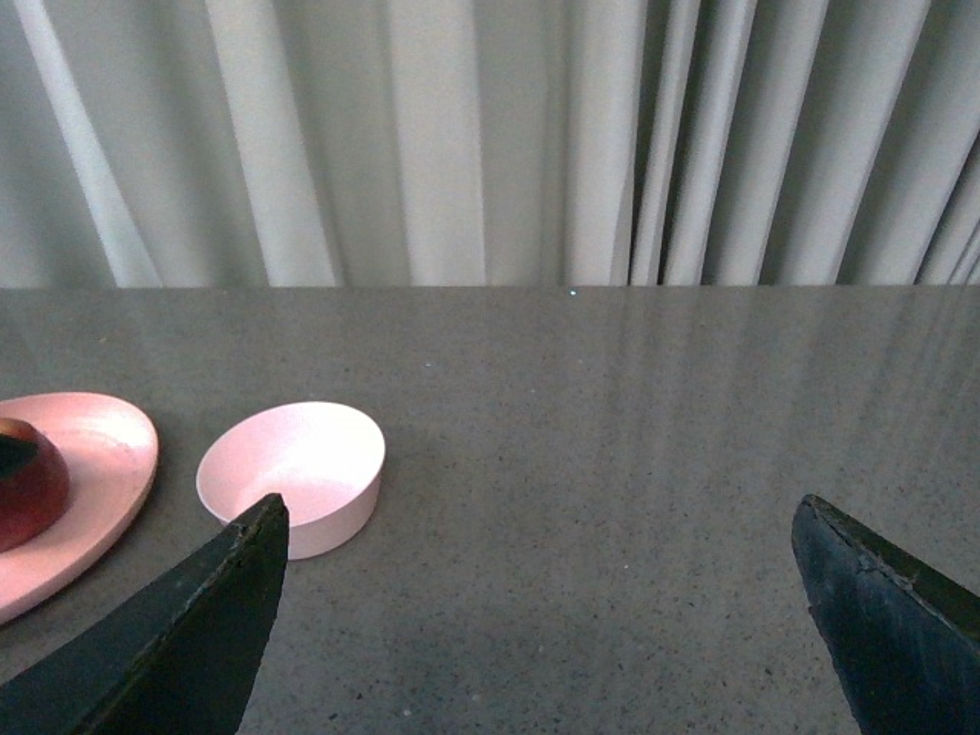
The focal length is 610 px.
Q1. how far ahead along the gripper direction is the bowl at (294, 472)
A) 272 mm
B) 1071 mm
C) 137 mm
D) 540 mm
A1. A)

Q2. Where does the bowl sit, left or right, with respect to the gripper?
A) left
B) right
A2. A)

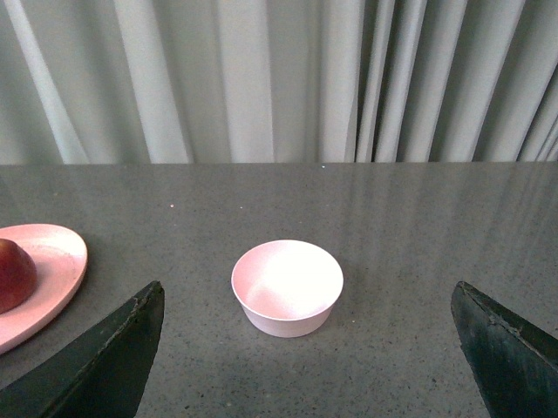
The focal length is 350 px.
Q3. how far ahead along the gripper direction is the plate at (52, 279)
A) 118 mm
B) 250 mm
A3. B)

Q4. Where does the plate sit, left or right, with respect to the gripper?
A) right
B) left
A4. B)

